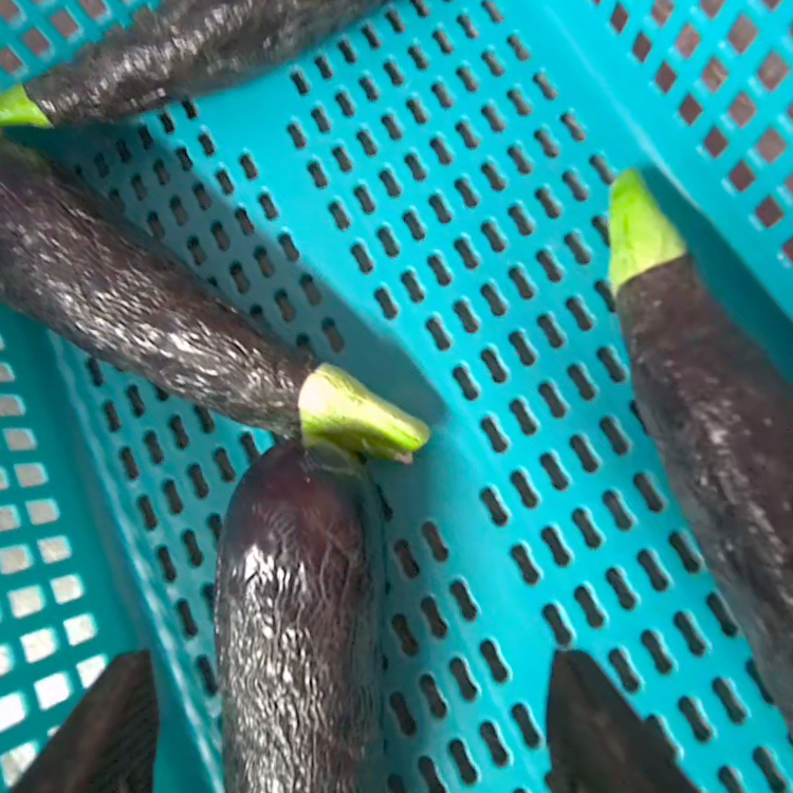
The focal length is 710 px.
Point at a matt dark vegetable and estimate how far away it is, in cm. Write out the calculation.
Location: (299, 547)
Opposite edges: (221, 693), (380, 690)
Size in pixels = sqrt((380 - 221)^2 + (693 - 690)^2) = 159 px
Physical size: about 3.8 cm
Depth = focal length * physical size / size in pixels = 710 * 3.8 / 159 = 17.0 cm
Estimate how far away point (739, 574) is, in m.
0.151
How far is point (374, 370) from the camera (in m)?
0.209
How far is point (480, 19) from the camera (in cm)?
22.8
